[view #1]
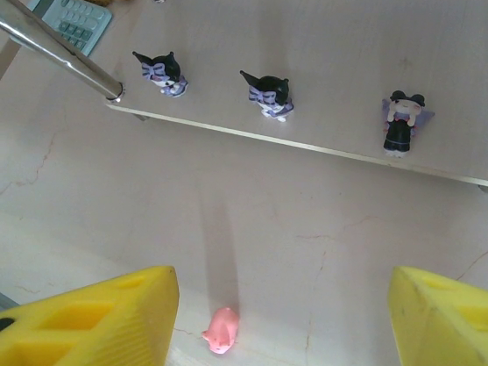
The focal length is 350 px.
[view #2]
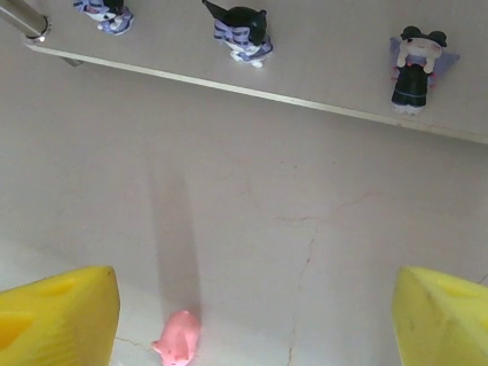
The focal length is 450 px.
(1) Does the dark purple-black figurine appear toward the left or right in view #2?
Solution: right
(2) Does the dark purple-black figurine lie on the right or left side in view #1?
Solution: right
